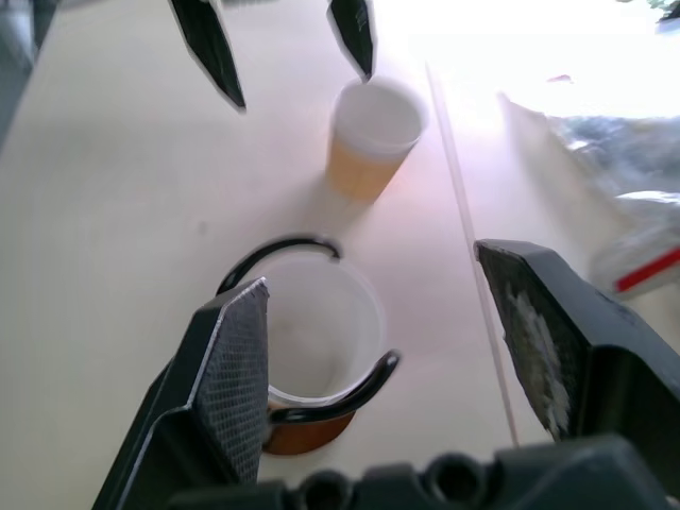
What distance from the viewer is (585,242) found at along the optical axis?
0.402 meters

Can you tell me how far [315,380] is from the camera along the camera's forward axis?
28.6 cm

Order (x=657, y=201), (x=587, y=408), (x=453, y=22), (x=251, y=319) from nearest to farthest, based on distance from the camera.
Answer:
(x=587, y=408) < (x=251, y=319) < (x=657, y=201) < (x=453, y=22)

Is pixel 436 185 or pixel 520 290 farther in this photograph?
pixel 436 185

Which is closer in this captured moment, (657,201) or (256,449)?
(256,449)

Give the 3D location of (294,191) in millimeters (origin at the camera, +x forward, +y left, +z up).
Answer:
(359, 34, 53)

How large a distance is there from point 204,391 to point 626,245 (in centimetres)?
36.4

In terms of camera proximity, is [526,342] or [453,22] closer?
[526,342]

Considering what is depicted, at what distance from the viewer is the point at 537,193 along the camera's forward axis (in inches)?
17.45

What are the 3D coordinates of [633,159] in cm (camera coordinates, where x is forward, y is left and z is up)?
(39.6, -28.5, 9.0)

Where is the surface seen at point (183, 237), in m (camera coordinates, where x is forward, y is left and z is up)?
(0.309, 0.112, 0.012)

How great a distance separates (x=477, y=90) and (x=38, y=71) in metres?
0.443

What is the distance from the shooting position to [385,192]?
387 millimetres

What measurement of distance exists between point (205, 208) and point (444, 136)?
26.4 cm

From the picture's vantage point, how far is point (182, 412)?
6.1cm

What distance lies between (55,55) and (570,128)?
1.589 feet

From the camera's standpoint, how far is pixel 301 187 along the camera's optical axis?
1.190ft

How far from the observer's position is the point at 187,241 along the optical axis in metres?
0.308

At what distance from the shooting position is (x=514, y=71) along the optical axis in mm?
533

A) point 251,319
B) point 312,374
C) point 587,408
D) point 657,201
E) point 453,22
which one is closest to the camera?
point 587,408

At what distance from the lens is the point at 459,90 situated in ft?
1.594

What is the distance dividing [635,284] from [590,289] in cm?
31.2

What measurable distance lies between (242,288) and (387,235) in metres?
0.282
